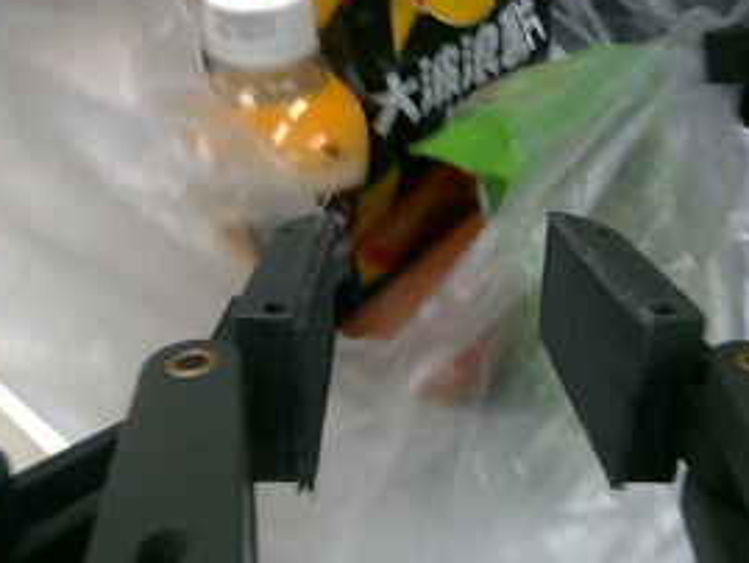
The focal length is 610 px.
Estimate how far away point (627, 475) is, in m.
0.078
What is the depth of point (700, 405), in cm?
6.8
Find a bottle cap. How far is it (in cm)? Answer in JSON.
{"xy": [260, 6], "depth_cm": 15.9}
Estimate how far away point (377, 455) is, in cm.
23.7
